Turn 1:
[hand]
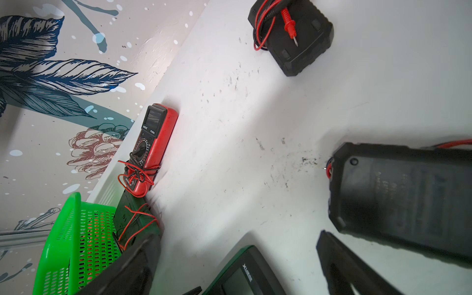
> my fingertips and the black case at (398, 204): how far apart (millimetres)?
roughly 106 millimetres
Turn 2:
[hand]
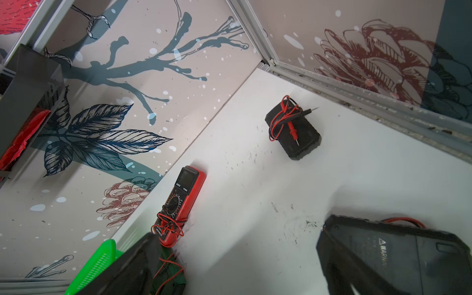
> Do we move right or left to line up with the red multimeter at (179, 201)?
That's left.
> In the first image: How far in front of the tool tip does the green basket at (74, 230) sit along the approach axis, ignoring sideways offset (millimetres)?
Close to 149 millimetres.
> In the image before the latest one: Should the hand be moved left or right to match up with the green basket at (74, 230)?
Left, I think.
